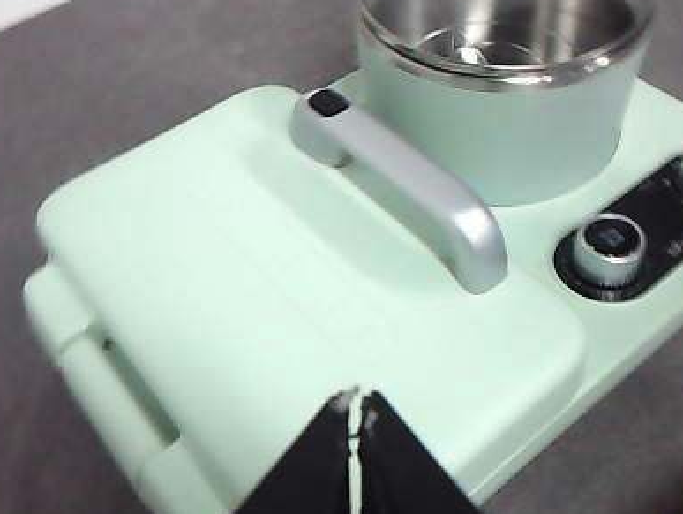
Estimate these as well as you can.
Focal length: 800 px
From where the picture was taken, the point at 272,68 is about 62.8 cm away.
The distance between the camera and the flat griddle cover seen at 221,281 comes out to 37.9 cm.
Along the camera's viewing axis, the point at 189,230 is 40.1 cm out.
Straight-line distance, the point at 637,495 to the flat griddle cover seen at 221,281: 22.4 cm.
The estimated depth of the point at 637,495 from the camera is 38.8 cm.
From the look of it, the point at 637,99 is 48.1 cm from the camera.
Of the point at 76,278 and the point at 78,16, the lower depth value goes to the point at 76,278.
The point at 138,382 lies at roughly 36.7 cm from the camera.
